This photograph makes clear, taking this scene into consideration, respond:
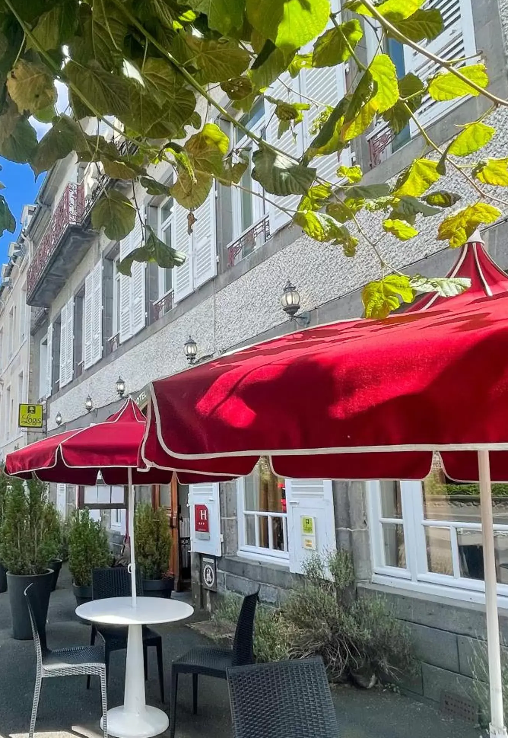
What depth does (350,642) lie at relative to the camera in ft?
14.8

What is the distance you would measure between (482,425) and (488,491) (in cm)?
86

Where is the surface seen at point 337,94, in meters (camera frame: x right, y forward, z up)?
(0.86, 6.02, 2.83)

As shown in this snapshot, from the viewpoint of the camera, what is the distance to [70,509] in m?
14.2

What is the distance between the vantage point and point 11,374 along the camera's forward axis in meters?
22.9

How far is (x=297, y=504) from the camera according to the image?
5867 millimetres

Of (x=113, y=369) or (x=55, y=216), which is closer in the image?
(x=113, y=369)

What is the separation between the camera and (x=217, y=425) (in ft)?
4.83

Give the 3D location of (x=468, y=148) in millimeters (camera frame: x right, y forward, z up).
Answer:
(713, 1917, 724)

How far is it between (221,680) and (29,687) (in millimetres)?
1820

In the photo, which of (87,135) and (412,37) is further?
(87,135)

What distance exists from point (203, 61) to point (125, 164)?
0.62 metres

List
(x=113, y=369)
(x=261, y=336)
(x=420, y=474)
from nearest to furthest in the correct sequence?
(x=420, y=474) < (x=261, y=336) < (x=113, y=369)

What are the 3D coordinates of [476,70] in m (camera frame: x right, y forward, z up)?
(0.79, 2.08, 1.05)

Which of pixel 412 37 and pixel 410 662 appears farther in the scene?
pixel 410 662

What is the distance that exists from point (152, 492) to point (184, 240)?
4.64 meters

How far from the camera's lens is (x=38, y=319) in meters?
19.6

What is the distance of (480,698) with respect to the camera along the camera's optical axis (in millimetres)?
3519

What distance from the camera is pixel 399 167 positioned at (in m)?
5.05

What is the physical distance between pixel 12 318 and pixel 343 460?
2388 cm

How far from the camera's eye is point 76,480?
663 cm

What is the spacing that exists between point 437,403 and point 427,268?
3.86m

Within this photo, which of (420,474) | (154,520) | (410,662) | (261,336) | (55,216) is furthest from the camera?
(55,216)
